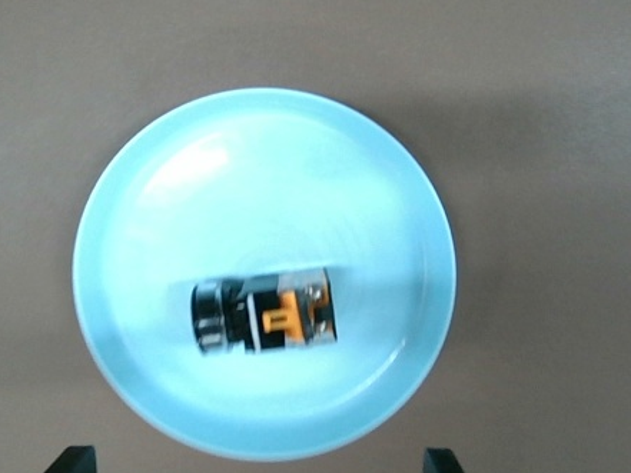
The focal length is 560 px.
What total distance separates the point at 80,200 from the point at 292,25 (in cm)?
13.5

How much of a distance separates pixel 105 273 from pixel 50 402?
3.36 inches

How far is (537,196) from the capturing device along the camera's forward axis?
284 mm

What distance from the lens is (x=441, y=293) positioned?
0.901 feet

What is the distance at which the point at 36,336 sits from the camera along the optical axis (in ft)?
0.934

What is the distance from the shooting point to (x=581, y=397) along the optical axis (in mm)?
303

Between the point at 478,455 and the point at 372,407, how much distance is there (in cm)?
7.3

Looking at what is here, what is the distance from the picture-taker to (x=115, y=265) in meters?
0.270

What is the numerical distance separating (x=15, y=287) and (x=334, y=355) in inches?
6.68

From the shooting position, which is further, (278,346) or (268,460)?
(268,460)

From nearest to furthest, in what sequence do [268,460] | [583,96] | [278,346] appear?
[278,346]
[583,96]
[268,460]

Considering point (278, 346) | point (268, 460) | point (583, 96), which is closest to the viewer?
point (278, 346)

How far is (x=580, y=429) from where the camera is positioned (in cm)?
30.6

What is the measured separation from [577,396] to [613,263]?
75 millimetres

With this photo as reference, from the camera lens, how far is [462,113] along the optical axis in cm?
27.6

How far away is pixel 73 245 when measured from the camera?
0.912 feet

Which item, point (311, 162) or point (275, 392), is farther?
point (275, 392)

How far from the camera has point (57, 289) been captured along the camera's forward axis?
28.1 cm

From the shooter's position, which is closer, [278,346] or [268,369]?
[278,346]

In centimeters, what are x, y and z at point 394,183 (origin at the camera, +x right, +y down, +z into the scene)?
(3.7, -2.5, 26.9)

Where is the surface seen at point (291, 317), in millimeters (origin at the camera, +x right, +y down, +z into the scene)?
(-11, 37, 252)

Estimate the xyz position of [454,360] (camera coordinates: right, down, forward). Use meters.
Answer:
(0.074, 0.067, 0.297)

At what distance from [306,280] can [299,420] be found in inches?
3.32
